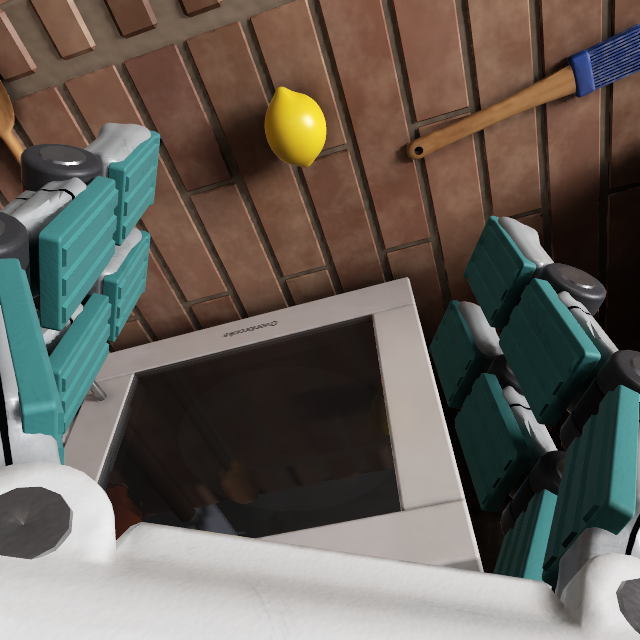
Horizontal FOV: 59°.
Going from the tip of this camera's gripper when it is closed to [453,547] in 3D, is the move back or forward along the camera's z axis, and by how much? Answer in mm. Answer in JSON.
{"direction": "forward", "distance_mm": 212}

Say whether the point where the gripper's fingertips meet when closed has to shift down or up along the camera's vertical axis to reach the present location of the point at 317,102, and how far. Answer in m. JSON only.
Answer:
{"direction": "up", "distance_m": 0.181}

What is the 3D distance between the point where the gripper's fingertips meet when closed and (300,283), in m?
0.470

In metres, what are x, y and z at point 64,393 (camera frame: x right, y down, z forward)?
(-0.050, 0.014, 0.110)

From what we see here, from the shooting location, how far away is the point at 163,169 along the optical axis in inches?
20.95

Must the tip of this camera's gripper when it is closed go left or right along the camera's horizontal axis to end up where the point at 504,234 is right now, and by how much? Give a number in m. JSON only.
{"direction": "right", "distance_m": 0.050}

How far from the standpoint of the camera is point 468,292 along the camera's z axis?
0.629 metres

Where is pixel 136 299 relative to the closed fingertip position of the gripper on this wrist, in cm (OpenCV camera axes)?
(-4.8, 0.6, 0.6)

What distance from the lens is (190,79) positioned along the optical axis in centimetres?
48.3

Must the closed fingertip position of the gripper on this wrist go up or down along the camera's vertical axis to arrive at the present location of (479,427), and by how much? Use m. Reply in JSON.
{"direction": "down", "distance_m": 0.037}

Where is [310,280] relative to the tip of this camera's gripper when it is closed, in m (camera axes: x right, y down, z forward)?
(-0.008, -0.032, 0.466)

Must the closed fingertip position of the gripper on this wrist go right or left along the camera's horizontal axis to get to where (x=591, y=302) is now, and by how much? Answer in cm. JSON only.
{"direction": "right", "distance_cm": 6.2}

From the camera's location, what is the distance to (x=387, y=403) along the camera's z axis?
0.470 metres

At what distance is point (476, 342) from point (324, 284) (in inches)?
18.55

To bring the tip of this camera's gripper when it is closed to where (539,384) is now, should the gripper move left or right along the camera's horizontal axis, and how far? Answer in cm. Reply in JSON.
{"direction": "right", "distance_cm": 4.8}

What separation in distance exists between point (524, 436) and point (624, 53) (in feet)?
1.534

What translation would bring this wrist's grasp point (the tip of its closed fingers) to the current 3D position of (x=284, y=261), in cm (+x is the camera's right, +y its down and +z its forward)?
(-3.5, -5.1, 45.0)

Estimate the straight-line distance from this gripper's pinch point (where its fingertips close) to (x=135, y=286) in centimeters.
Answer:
4.7

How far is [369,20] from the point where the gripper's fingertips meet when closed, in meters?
0.388

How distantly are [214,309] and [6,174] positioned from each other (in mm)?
242
